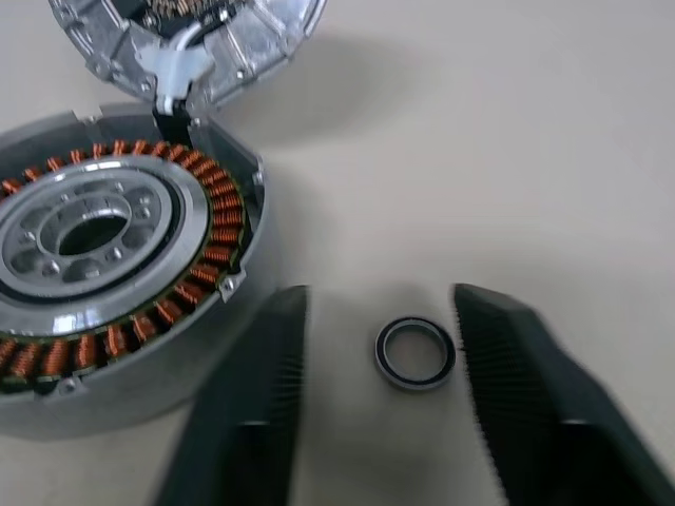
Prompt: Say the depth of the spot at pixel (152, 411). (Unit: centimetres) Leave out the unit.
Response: 9.3

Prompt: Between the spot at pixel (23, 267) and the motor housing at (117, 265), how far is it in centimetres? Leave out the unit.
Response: 2.3

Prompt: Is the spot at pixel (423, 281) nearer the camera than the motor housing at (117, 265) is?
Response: no

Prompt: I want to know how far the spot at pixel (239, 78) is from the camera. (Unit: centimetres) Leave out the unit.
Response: 12.1

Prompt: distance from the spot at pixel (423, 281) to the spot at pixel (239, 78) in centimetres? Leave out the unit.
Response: 8.0

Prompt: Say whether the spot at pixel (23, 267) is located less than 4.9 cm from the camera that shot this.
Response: no

